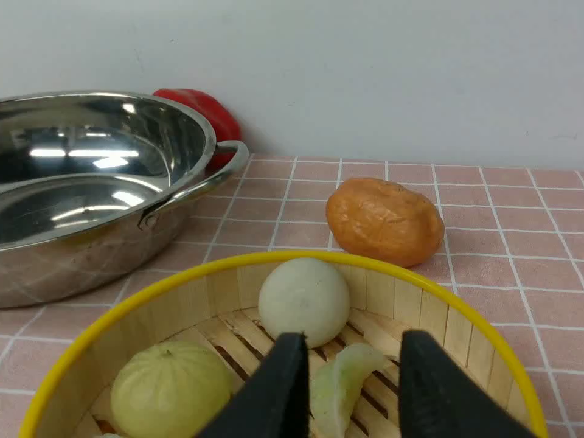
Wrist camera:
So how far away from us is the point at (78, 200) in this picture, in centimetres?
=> About 53.7 centimetres.
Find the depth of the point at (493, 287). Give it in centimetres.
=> About 40.5 centimetres.
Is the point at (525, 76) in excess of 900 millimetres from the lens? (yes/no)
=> No.
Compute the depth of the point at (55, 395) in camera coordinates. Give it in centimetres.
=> About 26.0 centimetres.
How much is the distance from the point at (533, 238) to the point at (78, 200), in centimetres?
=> About 41.4 centimetres.
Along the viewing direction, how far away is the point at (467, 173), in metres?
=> About 0.566 metres.
